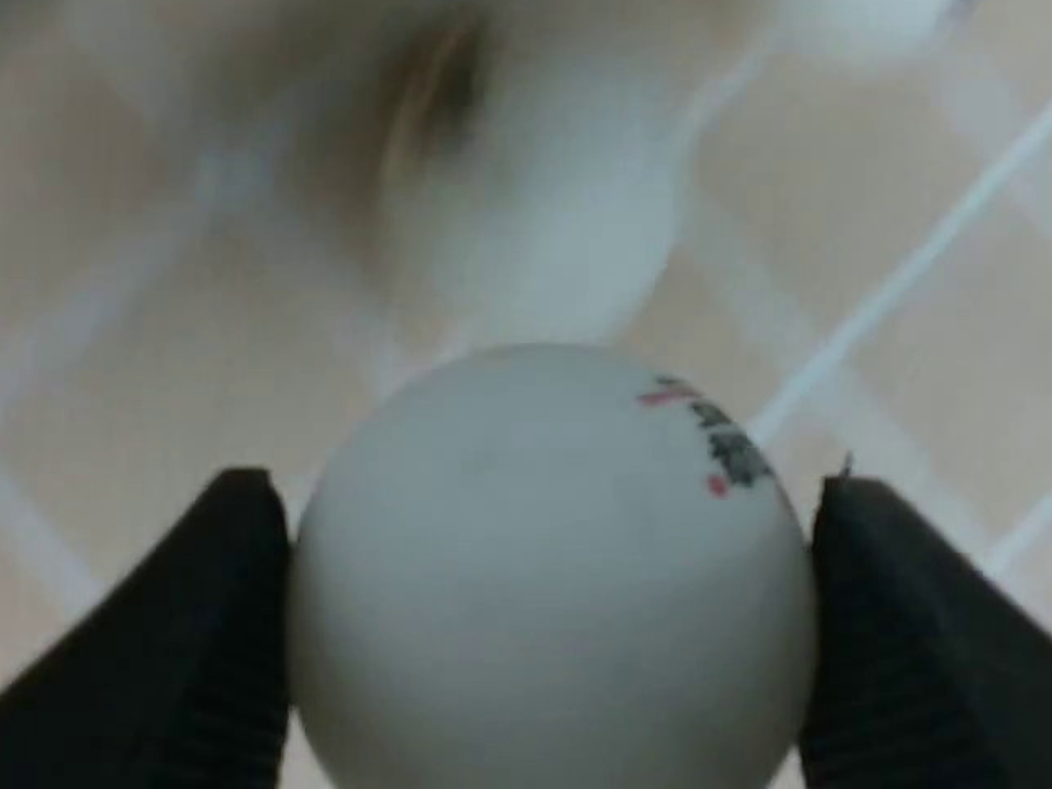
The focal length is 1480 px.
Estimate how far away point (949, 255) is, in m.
0.239
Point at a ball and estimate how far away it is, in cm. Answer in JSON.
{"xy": [550, 619], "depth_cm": 9.4}
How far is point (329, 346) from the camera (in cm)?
20.6
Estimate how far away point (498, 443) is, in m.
0.103
